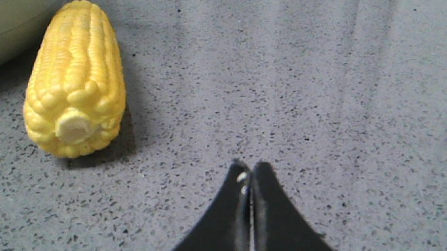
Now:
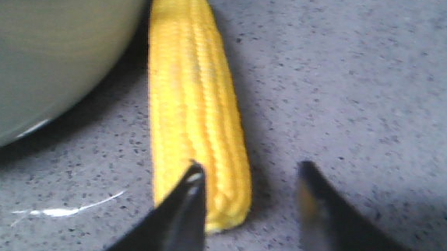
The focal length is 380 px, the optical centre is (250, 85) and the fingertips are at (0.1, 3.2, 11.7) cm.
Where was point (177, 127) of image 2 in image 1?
[59, 48]
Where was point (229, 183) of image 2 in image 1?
[102, 78]
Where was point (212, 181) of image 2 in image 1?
[85, 73]
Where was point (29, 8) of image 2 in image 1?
out of view
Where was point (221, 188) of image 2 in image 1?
[93, 79]
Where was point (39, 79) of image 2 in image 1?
out of view
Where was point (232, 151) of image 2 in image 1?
[110, 68]
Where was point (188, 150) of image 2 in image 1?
[64, 58]
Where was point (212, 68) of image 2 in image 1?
[102, 31]
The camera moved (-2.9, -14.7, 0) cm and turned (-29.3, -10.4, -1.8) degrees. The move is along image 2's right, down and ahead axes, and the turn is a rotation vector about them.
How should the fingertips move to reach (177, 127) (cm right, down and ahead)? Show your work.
In image 1: (59, 48)
Lens distortion: small
Corrected for the turn = (59, 48) rotated by (29.3, 10.4, 1.8) degrees = (116, -173)
Disparity in y = -173 − 127 = -300 px
Pixels from centre = -173 − 85 = -258 px
Depth = (focal length × move down − pixels from centre × move ahead) / disparity = (380 × (-14.7) − (-258) × 0) / (-300) = (-5586 − 0) / (-300) = -5586 / (-300) = 18.6 cm
Right of the camera = (x − centre x) × depth / focal length = (177 − 250) × 18.6 / 380 = -3.6 cm
Down from the camera = (y − centre y) × depth / focal length = (127 − 85) × 18.6 / 380 = 2.1 cm
From the fingertips = (right, down, depth) − fingertips = (-3.6, 2.1, 18.6) − (0.1, 3.2, 11.7) = (-3.7, -1.1, 6.9) cm
Would closing now pinch that exact spot? no
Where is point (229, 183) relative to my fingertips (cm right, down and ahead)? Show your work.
In image 1: (102, 78)
Lens distortion: small
Corrected for the turn = (102, 78) rotated by (29.3, 10.4, 1.8) degrees = (165, -136)
Disparity in y = -136 − 183 = -319 px
Pixels from centre = -136 − 85 = -221 px
Depth = (focal length × move down − pixels from centre × move ahead) / disparity = (380 × (-14.7) − (-221) × 0) / (-319) = (-5586 − 0) / (-319) = -5586 / (-319) = 17.5 cm
Right of the camera = (x − centre x) × depth / focal length = (229 − 250) × 17.5 / 380 = -1.0 cm
Down from the camera = (y − centre y) × depth / focal length = (183 − 85) × 17.5 / 380 = 4.5 cm
From the fingertips = (right, down, depth) − fingertips = (-1.0, 4.5, 17.5) − (0.1, 3.2, 11.7) = (-1.1, 1.3, 5.8) cm
Would closing now pinch that exact spot? no
